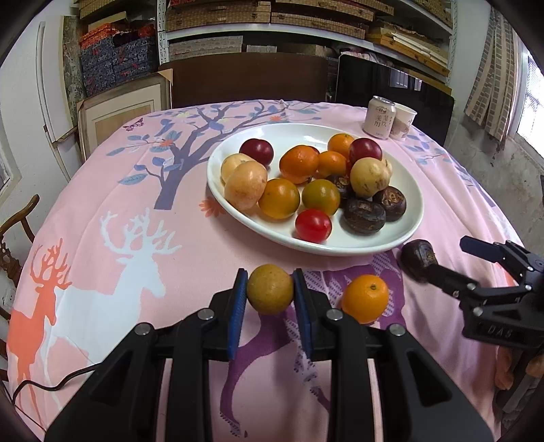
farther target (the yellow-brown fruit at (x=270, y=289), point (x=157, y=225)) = point (x=157, y=225)
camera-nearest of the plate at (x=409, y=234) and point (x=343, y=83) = the plate at (x=409, y=234)
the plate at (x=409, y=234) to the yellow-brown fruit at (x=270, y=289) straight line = 5.2 inches
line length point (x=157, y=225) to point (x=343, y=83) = 43.2 inches
